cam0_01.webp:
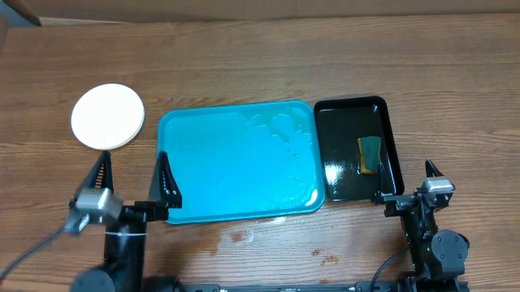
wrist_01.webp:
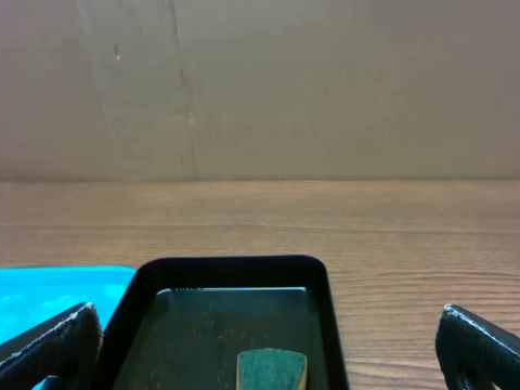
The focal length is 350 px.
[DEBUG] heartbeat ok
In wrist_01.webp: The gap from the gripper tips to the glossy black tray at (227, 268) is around 11.0 inches.
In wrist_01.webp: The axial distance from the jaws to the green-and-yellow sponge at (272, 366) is 4.4 inches.
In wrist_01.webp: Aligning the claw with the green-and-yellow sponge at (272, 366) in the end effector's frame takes 0.1 inches to the right and 6.0 inches down.
